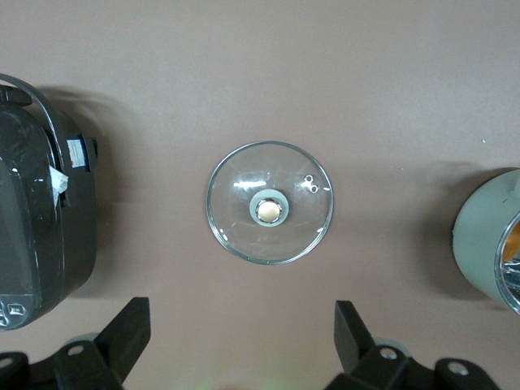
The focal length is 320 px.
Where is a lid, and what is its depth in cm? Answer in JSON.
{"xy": [270, 212], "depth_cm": 54.1}
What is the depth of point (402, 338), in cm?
65.2
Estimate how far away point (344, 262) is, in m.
0.623
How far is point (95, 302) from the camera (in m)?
0.657
